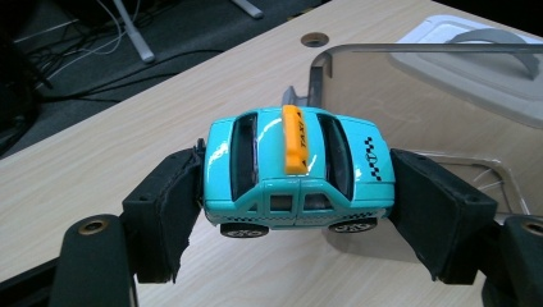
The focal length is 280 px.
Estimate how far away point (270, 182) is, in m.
0.078
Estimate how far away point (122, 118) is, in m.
0.410
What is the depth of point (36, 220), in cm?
31.9
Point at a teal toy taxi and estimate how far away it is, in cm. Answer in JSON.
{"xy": [299, 174], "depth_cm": 7.9}
